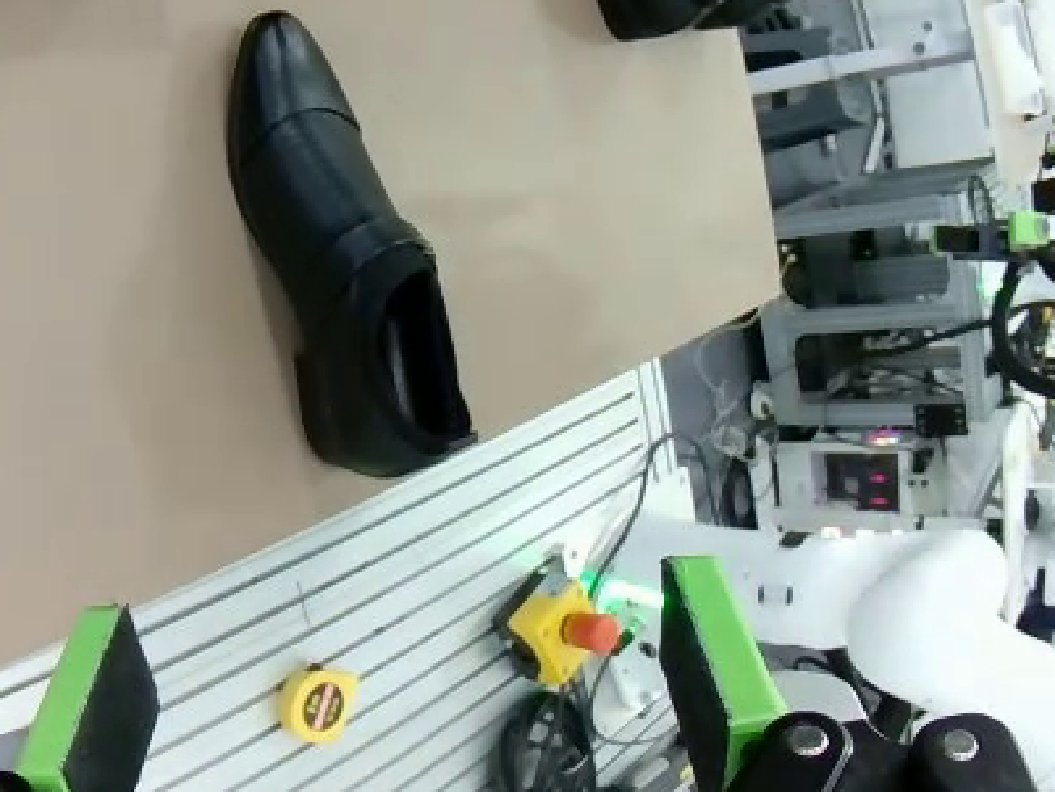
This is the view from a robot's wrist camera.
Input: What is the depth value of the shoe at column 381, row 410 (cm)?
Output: 49.8 centimetres
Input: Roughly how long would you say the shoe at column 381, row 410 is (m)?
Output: 0.270 metres
